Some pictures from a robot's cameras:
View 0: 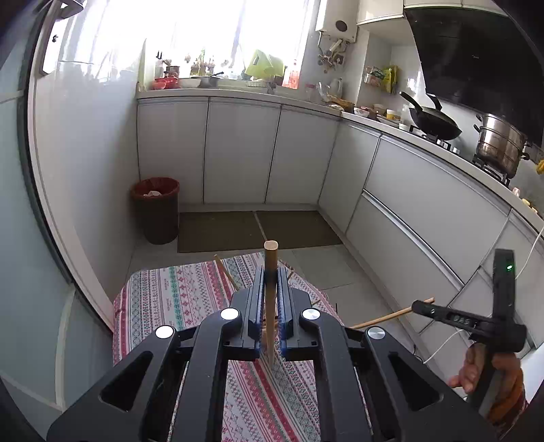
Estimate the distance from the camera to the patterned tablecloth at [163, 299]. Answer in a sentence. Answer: In this image, the depth of the patterned tablecloth at [163, 299] is roughly 49.1 centimetres.
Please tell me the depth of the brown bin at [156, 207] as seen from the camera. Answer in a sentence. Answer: Measured from the camera, the brown bin at [156, 207] is 89.4 centimetres away.
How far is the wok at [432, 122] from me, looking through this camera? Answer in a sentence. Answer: The camera sees the wok at [432, 122] at a depth of 72.8 centimetres.
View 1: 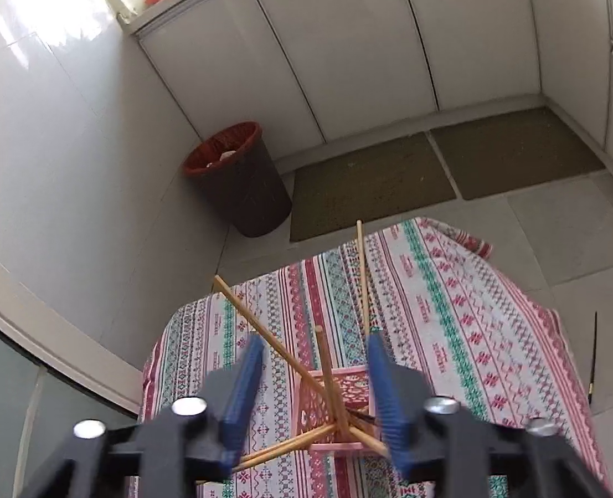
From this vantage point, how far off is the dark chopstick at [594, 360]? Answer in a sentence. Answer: The dark chopstick at [594, 360] lies at roughly 44.8 centimetres from the camera.
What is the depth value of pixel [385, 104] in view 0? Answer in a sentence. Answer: Looking through the camera, pixel [385, 104] in view 0 is about 133.7 centimetres away.
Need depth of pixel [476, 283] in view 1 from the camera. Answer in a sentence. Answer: Measured from the camera, pixel [476, 283] in view 1 is 41.6 centimetres away.
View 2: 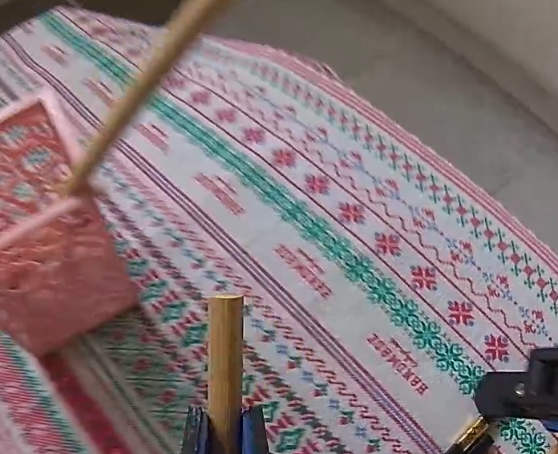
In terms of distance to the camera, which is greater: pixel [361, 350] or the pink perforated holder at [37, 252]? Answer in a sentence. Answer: Comparing how far pixel [361, 350] and the pink perforated holder at [37, 252] are from the camera, the farther is pixel [361, 350].
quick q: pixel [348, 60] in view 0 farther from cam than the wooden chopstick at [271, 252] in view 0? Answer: Yes.
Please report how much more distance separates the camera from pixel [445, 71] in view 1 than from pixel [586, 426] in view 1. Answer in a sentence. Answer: Relative to pixel [586, 426] in view 1, pixel [445, 71] in view 1 is further back by 68.0 centimetres.
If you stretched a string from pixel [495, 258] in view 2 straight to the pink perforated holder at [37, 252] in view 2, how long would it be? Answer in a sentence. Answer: The Euclidean distance from pixel [495, 258] in view 2 to the pink perforated holder at [37, 252] in view 2 measures 24.8 centimetres.
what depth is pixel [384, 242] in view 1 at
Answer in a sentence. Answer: Looking through the camera, pixel [384, 242] in view 1 is about 49.5 centimetres away.
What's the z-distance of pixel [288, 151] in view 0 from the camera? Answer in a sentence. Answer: In camera coordinates, pixel [288, 151] in view 0 has a depth of 122.4 centimetres.
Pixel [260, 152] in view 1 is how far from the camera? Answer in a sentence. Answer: From where the picture was taken, pixel [260, 152] in view 1 is about 93.8 centimetres away.
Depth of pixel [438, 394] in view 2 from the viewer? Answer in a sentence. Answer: The camera sees pixel [438, 394] in view 2 at a depth of 23.4 centimetres.
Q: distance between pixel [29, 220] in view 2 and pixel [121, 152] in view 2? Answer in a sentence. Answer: Pixel [121, 152] in view 2 lies at a distance from pixel [29, 220] in view 2 of about 16.4 centimetres.
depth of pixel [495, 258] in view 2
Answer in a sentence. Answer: Relative to the camera, pixel [495, 258] in view 2 sits at a depth of 28.0 centimetres.
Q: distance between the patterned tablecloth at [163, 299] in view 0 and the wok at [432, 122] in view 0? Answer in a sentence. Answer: Measured in 3D, the distance from the patterned tablecloth at [163, 299] in view 0 to the wok at [432, 122] in view 0 is 132.4 centimetres.
